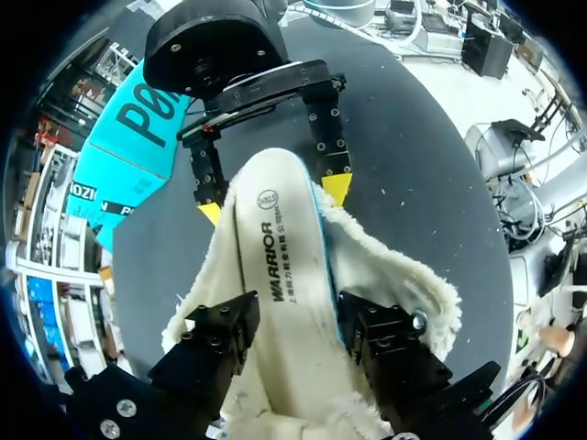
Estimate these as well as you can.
Q1. Roughly how far is the point at (317, 81) from the white insole at (276, 275) in the actual scene? Roughly is fine. Tell me briefly.
A1. Close to 12 centimetres.

Q2. Roughly how far is the point at (313, 224) from the point at (232, 167) in the actual scene? Roughly is fine. Tell me briefly.
A2. Close to 13 centimetres.

Q3. Roughly how far is the point at (240, 258) from the point at (381, 174) in the actual scene? Roughly is fine. Tell me briefly.
A3. Close to 13 centimetres.

Q4. Roughly how far is the point at (161, 97) from the point at (197, 198) in the actual scene? Roughly is fine. Tell me briefly.
A4. Close to 28 centimetres.

Q5. Is the point at (232, 167) more remote from the camera than the white insole at (276, 275)?
A5. Yes.

Q6. Give me the depth of the point at (197, 198). Roughly is fine. Tell me briefly.
A6. Estimated at 14 centimetres.

Q7. Does the point at (317, 81) sit beyond the 4.9 centimetres mark from the camera?
A7. Yes.

